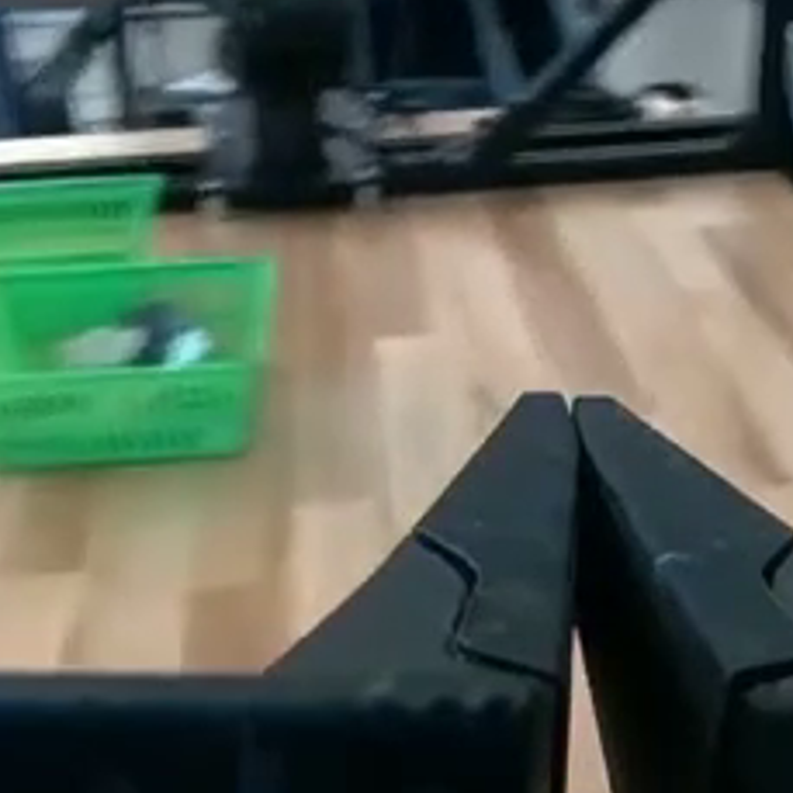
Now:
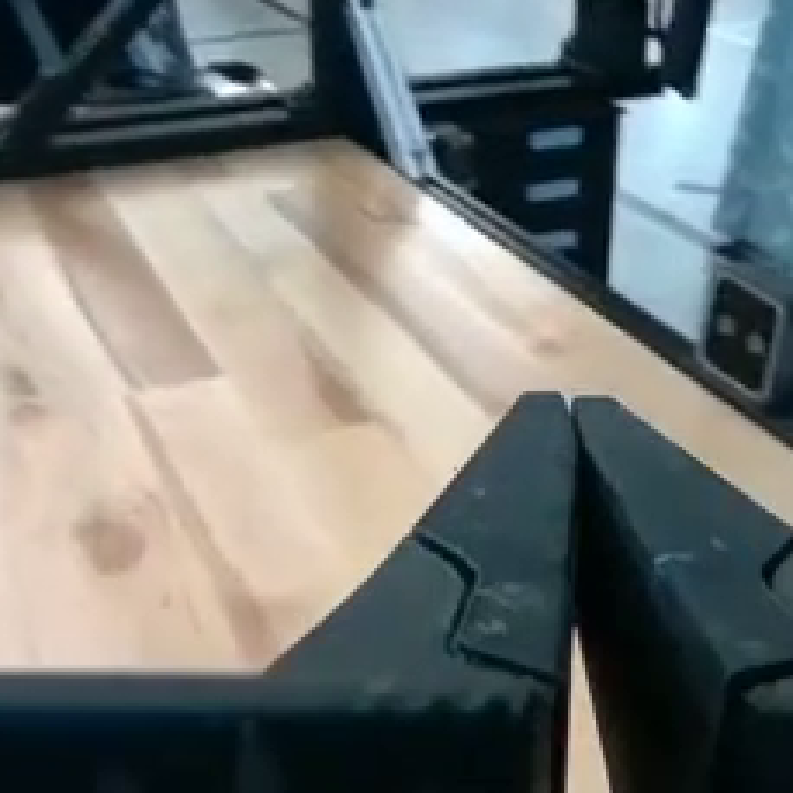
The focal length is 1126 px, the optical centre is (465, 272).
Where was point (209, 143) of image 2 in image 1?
[648, 168]
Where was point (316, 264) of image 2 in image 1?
[743, 312]
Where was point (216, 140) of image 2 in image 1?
[655, 166]
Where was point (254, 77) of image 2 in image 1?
[691, 96]
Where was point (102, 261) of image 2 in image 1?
[550, 283]
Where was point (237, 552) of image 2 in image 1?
hidden
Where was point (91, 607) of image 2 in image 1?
hidden
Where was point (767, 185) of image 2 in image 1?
out of view
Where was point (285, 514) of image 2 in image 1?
hidden
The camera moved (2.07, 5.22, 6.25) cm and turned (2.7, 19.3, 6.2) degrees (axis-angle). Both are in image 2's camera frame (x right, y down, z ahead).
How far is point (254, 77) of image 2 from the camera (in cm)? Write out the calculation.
Match in image 1: (691, 96)
Lens distortion: small
Without the rotation = (691, 96) rotated by (-2.7, -19.3, -6.2) degrees = (291, 149)
Parallax in y = 149 - 77 = 72 px
Pixels from centre = 149 - 272 = -123 px
Depth = (focal length · move down - pixels from centre · move ahead) / parallax = (1126 · 5.22 - (-123) · 6.25) / 72 = (5877.72 - (-768.75)) / 72 = 6646.47 / 72 = 92.3 cm
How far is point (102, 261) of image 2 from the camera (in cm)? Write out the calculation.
Match in image 1: (550, 283)
Lens distortion: small
Without the rotation = (550, 283) rotated by (-2.7, -19.3, -6.2) degrees = (168, 349)
Parallax in y = 349 - 261 = 88 px
Pixels from centre = 349 - 272 = 77 px
Depth = (focal length · move down - pixels from centre · move ahead) / parallax = (1126 · 5.22 - 77 · 6.25) / 88 = (5877.72 - 481.25) / 88 = 5396.47 / 88 = 61.3 cm
